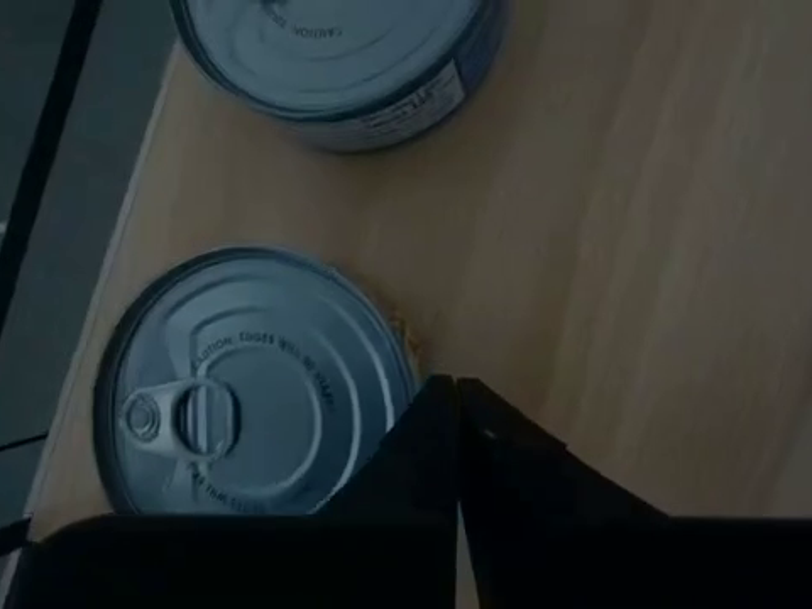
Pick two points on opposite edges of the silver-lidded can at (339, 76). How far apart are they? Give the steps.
Real size ~ 6.9 cm
Endpoints: (207, 76), (484, 76)
Size in the image = 484 - 207 = 277 px
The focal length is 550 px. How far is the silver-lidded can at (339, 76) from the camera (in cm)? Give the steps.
Distance from the camera = focal length * real size / size in the image = 550 * 6.9 / 277 = 13.7 cm
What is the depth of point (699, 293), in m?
0.138
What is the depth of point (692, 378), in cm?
13.7
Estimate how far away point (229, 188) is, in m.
0.168
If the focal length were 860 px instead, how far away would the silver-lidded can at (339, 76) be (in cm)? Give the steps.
Distance from the camera = focal length * real size / size in the image = 860 * 6.9 / 277 = 21.4 cm
